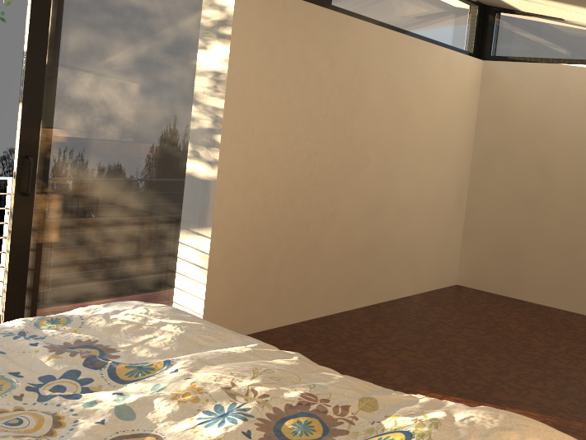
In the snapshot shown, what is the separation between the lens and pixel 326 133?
4.61 metres

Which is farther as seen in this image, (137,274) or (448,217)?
(448,217)

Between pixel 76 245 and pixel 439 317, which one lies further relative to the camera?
pixel 439 317

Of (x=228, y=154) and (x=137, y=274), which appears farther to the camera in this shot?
(x=228, y=154)

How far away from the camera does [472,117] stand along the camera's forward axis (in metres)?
6.10

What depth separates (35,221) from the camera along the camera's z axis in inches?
129

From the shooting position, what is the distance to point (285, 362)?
2.02 m

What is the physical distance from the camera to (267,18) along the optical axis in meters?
4.04

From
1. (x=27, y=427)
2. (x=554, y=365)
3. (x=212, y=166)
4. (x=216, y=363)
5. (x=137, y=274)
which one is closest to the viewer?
(x=27, y=427)

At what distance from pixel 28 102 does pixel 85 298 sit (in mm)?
940

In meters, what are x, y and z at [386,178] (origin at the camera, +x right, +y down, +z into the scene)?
(0.68, -0.30, 5.22)

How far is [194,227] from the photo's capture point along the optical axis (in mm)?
3957

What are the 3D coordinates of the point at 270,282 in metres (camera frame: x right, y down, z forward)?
(-0.13, 0.37, 4.44)

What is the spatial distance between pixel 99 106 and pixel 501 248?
3.82 m

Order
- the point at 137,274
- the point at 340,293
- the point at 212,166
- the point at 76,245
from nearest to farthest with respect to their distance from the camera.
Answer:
the point at 76,245, the point at 137,274, the point at 212,166, the point at 340,293

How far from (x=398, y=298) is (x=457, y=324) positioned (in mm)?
705

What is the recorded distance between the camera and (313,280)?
4.76 meters

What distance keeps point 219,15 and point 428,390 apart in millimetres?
2209

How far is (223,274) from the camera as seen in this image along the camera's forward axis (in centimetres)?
413

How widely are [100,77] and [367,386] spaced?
2060 millimetres

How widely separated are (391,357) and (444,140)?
2.26 m

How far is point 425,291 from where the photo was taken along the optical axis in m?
5.93

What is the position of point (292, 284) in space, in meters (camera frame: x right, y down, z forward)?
(0.00, 0.40, 4.60)
